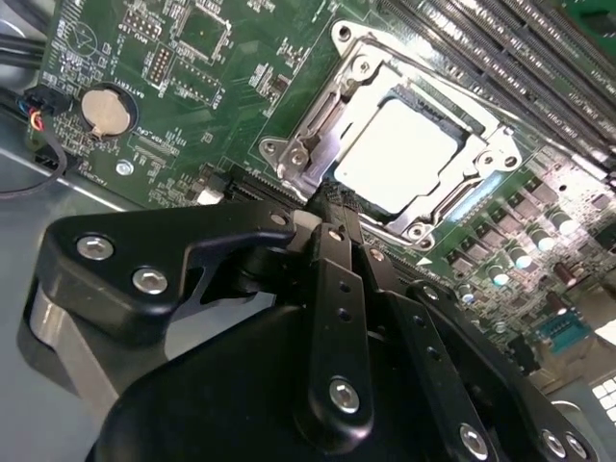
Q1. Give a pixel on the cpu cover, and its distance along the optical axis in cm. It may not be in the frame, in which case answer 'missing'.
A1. column 322, row 144, 16.2 cm

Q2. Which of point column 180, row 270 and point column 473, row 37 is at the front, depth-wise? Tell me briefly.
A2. Pretty sure it's point column 180, row 270.

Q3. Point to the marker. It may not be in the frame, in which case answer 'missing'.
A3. missing

